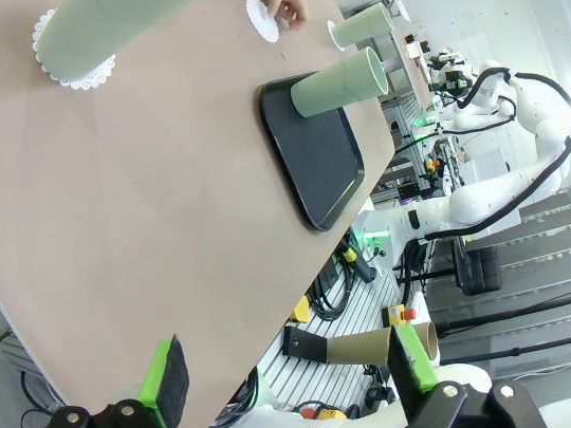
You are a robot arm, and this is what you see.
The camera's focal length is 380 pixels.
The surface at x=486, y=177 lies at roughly 2505 millimetres from the camera.
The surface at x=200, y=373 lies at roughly 364 millimetres from the camera.
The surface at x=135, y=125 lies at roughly 366 millimetres from the camera.
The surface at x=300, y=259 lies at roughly 575 millimetres from the camera.
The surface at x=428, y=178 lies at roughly 2537 millimetres from the camera.
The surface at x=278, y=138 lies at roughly 593 millimetres from the camera.
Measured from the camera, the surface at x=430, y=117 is 2741 millimetres away.
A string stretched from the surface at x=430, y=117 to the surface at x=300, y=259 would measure 2554 millimetres.
